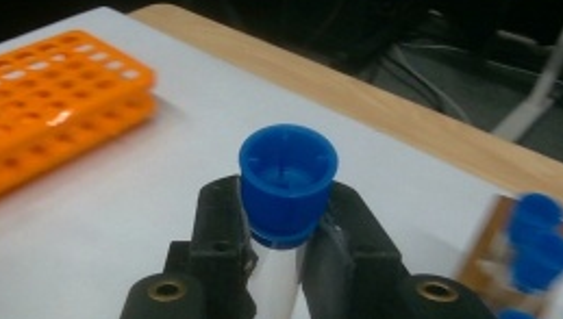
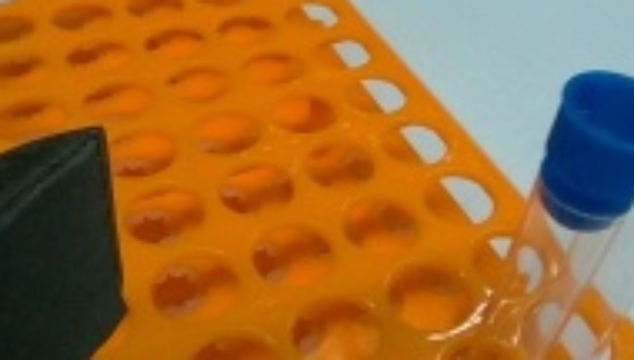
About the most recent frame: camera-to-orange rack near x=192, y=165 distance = 7.3 inches
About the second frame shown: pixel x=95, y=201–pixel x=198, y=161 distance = 4.2 inches
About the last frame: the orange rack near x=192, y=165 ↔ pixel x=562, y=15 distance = 8.9 inches
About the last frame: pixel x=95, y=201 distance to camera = 3.2 inches
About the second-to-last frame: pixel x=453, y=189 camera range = 14.7 inches
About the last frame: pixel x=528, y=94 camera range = 11.5 inches
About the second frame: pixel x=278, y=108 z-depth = 8.1 inches
